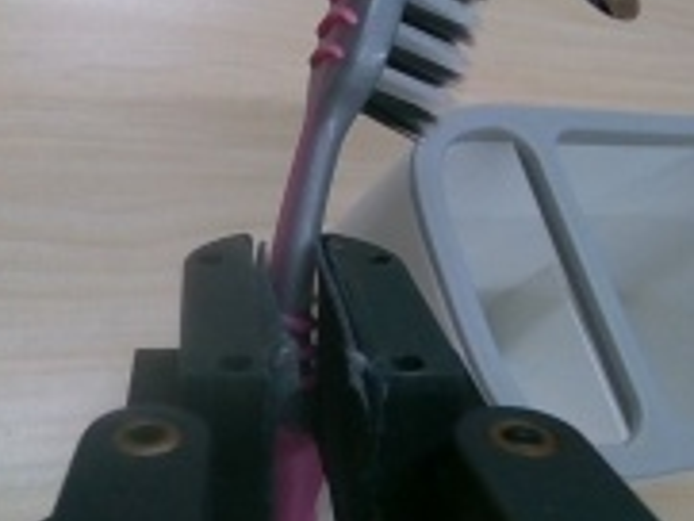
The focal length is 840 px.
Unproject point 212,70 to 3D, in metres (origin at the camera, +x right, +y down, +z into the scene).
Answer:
(-0.049, -0.069, 0.299)

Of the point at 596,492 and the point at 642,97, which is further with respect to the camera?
the point at 642,97

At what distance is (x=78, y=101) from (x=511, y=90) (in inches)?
8.07

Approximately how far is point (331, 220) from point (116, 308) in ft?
0.295

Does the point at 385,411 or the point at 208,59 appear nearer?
the point at 385,411

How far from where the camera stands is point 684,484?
1.080 feet

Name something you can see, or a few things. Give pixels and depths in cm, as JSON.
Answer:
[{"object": "toothbrush", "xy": [354, 82], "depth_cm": 9.9}]

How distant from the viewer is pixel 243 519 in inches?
3.11

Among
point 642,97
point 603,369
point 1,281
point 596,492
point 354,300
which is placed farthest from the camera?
point 642,97

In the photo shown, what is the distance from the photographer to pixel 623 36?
45.7 cm

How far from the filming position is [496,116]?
0.587 feet

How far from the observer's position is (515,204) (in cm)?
18.7

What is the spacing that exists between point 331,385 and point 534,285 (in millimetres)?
103

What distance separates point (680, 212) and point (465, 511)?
7.96 inches

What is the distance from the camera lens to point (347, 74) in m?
0.099

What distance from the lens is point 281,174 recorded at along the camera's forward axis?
294 millimetres

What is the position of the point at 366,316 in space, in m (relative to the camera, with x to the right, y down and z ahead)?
(0.002, 0.006, 0.089)

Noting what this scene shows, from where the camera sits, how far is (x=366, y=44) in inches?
3.92
